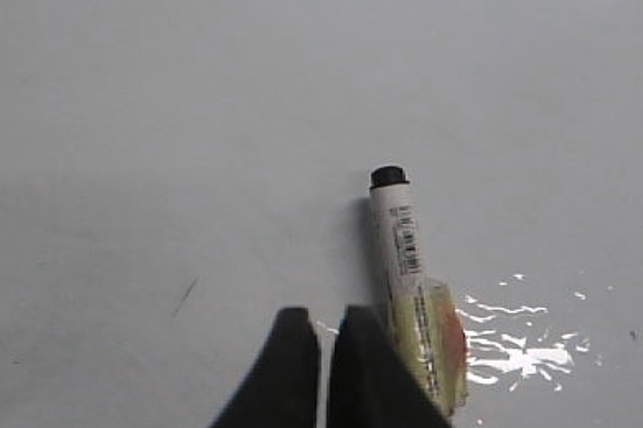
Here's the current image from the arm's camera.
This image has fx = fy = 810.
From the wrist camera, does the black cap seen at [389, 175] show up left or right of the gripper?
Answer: right
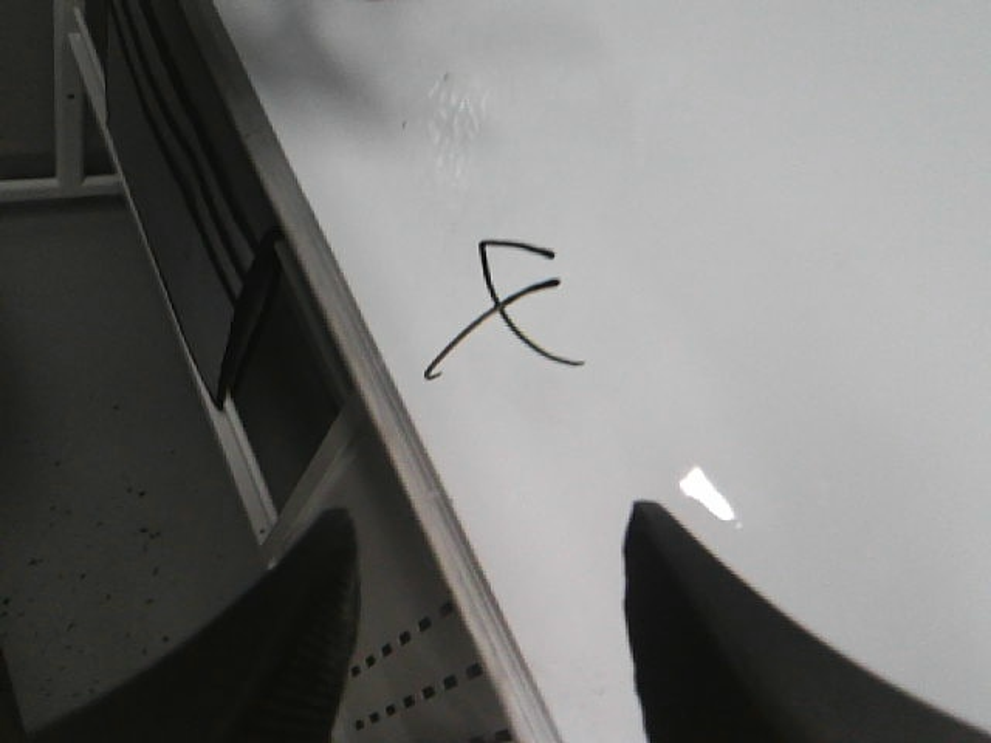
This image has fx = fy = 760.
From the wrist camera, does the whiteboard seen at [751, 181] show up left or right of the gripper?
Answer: right
